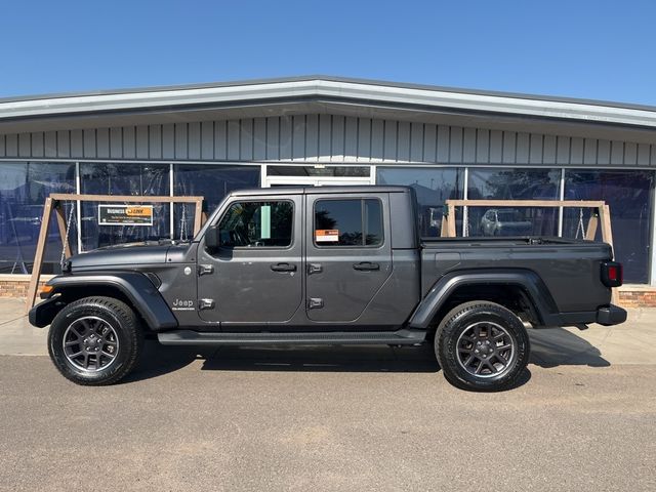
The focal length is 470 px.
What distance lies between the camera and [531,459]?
3.10m

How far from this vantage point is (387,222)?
4.54 metres

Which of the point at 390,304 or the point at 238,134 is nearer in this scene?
the point at 390,304

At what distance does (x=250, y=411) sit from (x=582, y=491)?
2.39m

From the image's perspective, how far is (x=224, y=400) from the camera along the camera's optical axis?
409cm

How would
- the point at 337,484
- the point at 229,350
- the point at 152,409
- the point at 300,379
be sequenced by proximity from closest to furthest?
the point at 337,484 < the point at 152,409 < the point at 300,379 < the point at 229,350

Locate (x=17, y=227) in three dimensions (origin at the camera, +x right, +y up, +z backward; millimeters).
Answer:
(-6050, 370, -9188)

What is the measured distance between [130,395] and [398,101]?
5.70m

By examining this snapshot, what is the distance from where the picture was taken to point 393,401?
162 inches

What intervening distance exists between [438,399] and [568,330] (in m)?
3.69

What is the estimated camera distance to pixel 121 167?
889 cm

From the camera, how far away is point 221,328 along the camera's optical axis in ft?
15.0

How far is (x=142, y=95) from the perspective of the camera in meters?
7.53

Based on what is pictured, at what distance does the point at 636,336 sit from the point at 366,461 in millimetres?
5232

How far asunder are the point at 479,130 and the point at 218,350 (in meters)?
6.08

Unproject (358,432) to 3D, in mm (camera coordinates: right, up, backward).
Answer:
(225, -1384, -3504)

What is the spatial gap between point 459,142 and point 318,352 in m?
5.07

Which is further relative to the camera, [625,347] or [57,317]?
[625,347]

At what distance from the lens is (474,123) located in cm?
821

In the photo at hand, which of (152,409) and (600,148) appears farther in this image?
(600,148)

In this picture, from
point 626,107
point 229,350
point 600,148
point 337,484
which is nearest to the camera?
point 337,484

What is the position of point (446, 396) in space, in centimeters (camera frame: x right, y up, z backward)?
(107, -135, -425)

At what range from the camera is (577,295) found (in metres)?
4.39
